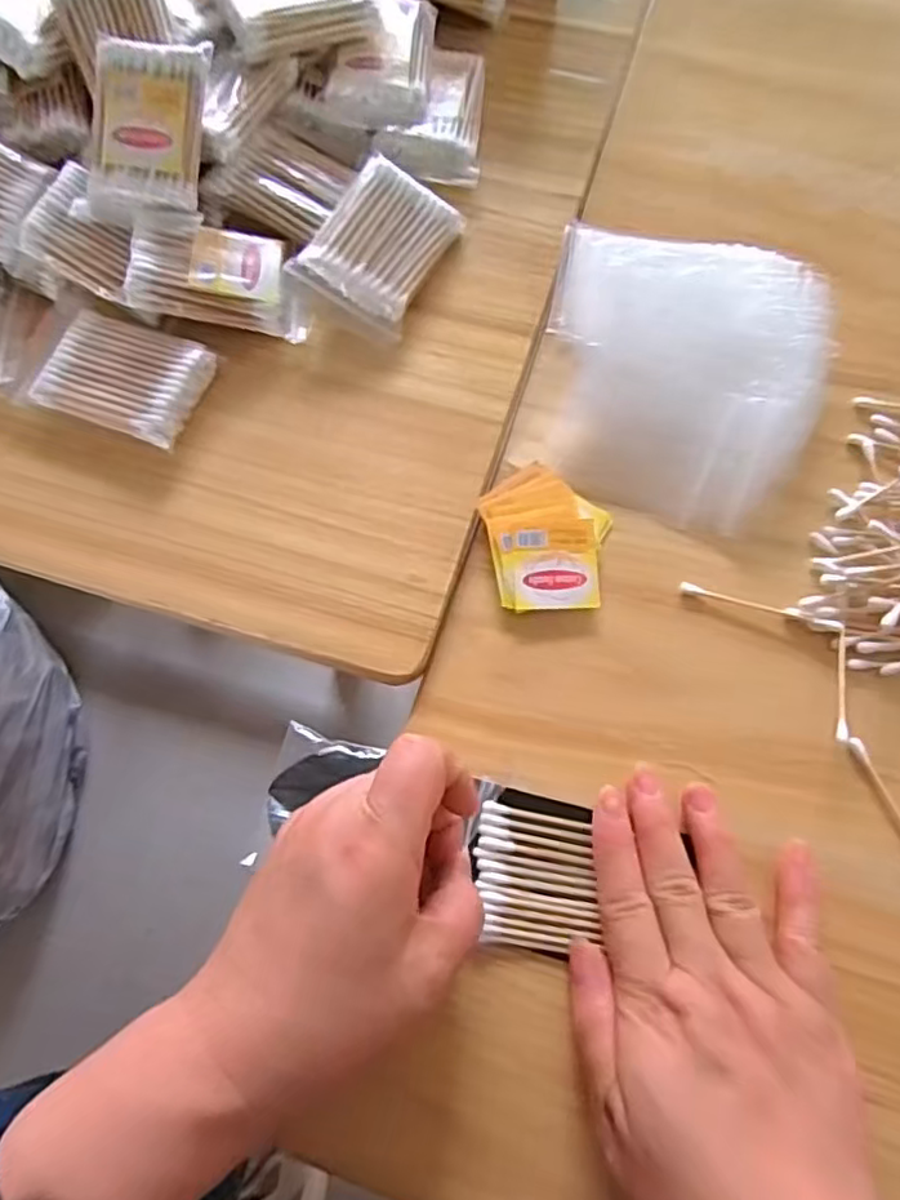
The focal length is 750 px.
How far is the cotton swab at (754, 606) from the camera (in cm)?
34.9
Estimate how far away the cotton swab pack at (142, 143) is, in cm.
37.0
